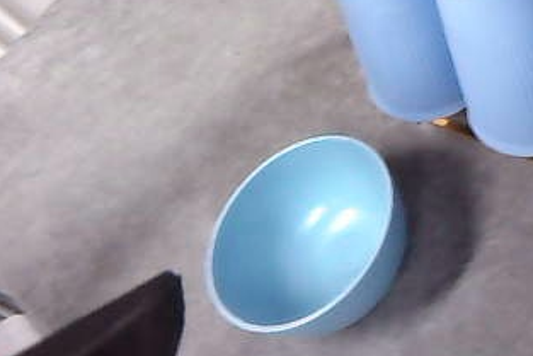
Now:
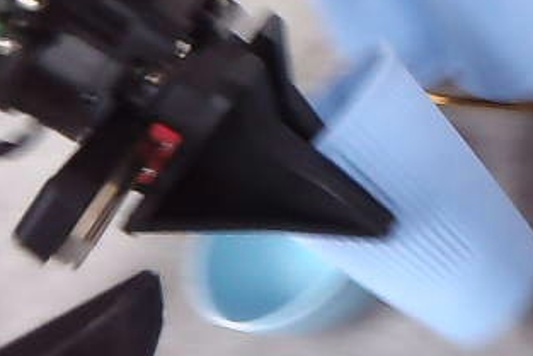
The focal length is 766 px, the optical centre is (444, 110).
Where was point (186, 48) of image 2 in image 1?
moved
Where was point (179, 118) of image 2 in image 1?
moved
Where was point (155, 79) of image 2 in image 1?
moved
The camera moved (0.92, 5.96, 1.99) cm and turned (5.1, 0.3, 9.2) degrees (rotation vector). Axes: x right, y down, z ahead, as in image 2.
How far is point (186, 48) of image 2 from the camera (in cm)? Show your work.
Same point in image 1: it moved, so can't triangulate
Estimated depth: about 22.4 cm
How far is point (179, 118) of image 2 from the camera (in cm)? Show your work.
Same point in image 1: it moved, so can't triangulate
Estimated depth: about 21.9 cm
